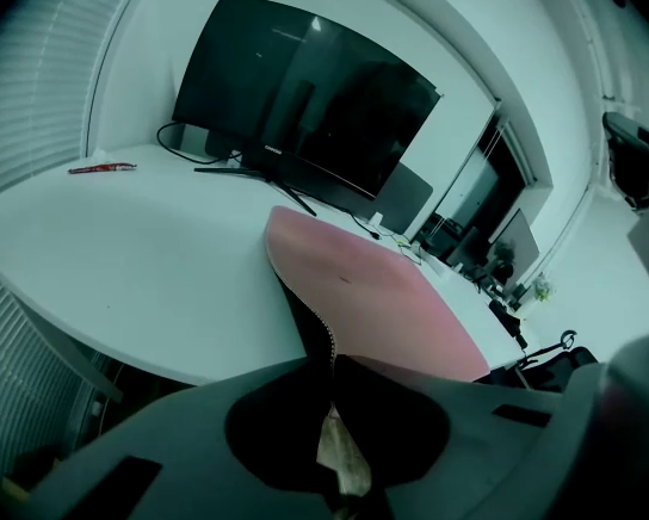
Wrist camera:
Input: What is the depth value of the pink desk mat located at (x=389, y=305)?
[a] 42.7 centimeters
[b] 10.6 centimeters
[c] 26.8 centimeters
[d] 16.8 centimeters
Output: [c]
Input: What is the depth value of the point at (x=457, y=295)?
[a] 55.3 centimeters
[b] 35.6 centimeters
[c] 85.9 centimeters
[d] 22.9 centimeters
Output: [a]
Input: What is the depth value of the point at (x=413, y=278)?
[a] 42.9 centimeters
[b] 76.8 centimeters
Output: [a]
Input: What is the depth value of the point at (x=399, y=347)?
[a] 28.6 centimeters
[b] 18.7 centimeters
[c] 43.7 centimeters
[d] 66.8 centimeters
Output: [b]
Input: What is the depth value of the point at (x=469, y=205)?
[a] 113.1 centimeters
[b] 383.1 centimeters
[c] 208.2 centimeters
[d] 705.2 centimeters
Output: [a]
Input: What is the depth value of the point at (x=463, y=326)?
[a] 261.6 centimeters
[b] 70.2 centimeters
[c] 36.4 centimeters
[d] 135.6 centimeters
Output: [c]
